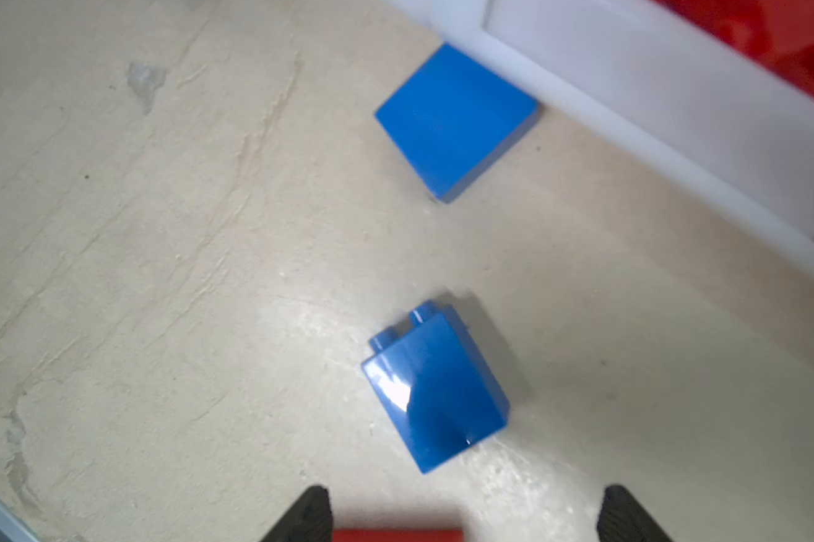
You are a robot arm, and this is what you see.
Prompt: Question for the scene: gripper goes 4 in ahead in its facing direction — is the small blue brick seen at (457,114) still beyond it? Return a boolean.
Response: false

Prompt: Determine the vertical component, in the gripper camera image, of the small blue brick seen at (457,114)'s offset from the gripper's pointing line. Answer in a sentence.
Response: Offset is 2.8 in up.

